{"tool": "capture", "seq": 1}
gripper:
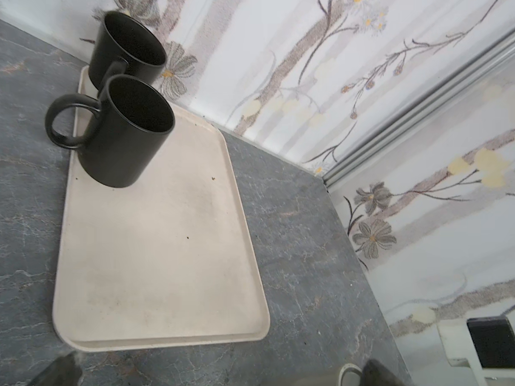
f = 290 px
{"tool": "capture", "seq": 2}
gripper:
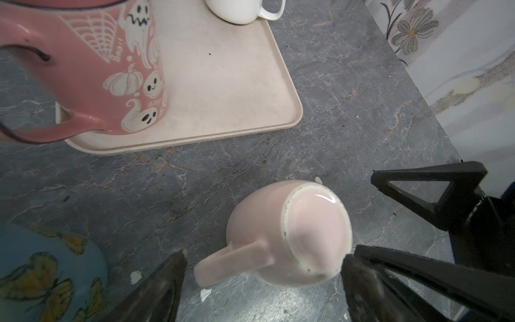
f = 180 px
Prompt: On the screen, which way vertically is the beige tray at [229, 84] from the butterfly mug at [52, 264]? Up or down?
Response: up

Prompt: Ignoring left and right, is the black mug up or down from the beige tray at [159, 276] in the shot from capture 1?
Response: up

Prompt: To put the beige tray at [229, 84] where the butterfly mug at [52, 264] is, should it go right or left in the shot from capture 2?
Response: left

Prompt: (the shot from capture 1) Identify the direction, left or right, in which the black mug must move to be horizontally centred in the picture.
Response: right

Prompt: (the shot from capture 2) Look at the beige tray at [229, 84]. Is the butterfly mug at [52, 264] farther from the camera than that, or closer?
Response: closer

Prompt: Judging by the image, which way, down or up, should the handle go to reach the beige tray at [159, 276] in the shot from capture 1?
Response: down

